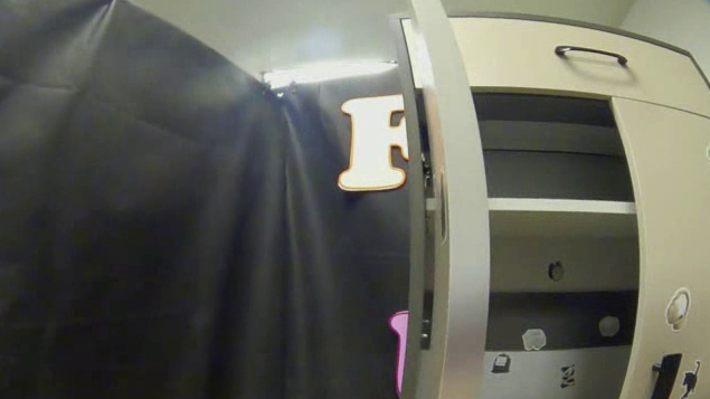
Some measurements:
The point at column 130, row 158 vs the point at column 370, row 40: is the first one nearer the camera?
yep
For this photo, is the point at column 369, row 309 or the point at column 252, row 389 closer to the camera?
the point at column 252, row 389
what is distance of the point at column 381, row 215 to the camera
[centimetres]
87.3 cm
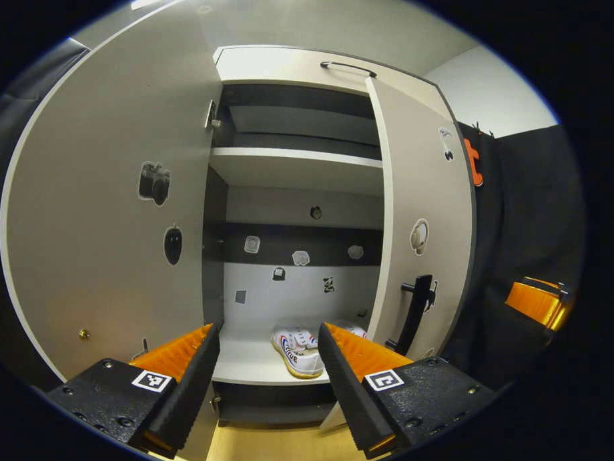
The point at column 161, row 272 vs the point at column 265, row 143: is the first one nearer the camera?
yep
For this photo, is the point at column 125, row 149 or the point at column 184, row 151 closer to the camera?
the point at column 125, row 149
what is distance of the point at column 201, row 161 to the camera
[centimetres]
24.3 cm
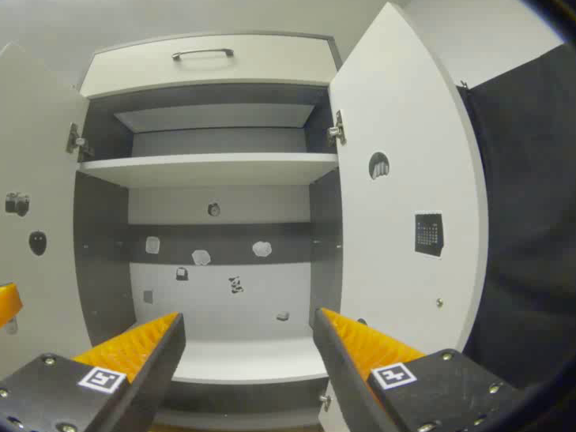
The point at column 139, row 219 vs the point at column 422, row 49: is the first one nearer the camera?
nope
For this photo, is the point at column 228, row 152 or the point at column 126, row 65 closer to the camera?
the point at column 126, row 65
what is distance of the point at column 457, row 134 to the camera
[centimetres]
16.8 cm
